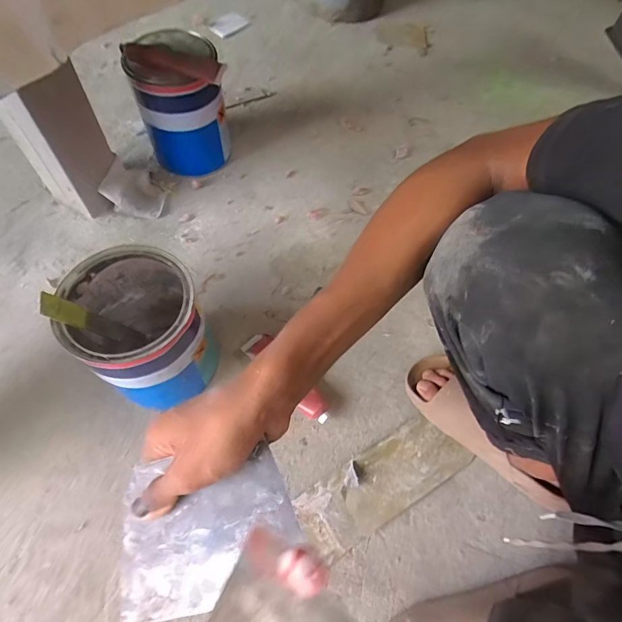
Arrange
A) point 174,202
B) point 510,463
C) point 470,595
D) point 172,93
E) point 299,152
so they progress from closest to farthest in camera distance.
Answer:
point 470,595
point 510,463
point 172,93
point 174,202
point 299,152

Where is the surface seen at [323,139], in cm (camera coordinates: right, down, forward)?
(2.9, -40.1, 93.4)

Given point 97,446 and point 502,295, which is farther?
point 97,446

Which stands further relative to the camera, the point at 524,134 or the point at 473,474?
the point at 473,474

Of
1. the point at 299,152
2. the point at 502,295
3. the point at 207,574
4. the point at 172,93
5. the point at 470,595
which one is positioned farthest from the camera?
the point at 299,152

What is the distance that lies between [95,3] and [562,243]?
1.116ft

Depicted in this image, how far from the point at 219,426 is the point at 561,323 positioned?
20.9 cm

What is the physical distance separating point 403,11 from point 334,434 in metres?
1.456

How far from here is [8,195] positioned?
83.4 centimetres

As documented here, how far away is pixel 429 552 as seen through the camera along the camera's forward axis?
54.9cm

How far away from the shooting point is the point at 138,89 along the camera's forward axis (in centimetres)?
68.9

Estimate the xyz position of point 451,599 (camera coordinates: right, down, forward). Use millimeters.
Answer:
(180, 369, 512)

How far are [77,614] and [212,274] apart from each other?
1.715ft

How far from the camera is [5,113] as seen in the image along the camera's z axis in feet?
2.002

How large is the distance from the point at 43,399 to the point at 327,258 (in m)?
0.534

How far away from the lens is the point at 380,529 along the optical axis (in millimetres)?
558

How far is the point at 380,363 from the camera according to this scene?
67.4 cm

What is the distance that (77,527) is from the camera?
538 millimetres

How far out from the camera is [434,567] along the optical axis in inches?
21.26

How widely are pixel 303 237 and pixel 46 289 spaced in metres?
0.475

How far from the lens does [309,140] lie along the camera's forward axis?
93.3cm

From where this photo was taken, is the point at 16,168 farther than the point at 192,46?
Yes

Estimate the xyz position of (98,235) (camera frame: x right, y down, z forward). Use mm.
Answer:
(-410, -145, 771)
